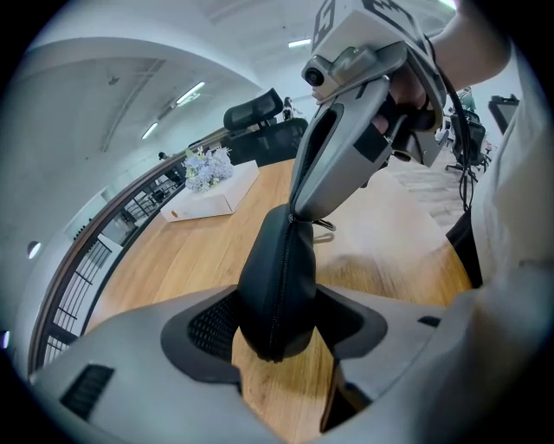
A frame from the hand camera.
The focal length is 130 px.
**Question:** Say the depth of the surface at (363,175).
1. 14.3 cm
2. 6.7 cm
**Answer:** 2. 6.7 cm

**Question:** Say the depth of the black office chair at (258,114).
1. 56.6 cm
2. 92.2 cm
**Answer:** 1. 56.6 cm

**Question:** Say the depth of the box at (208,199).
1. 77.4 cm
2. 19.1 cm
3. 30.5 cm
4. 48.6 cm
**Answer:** 3. 30.5 cm

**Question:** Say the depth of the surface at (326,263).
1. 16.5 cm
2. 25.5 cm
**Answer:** 1. 16.5 cm

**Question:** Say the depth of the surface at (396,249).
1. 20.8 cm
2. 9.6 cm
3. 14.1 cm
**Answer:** 3. 14.1 cm

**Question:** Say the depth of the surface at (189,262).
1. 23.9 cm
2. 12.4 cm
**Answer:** 1. 23.9 cm

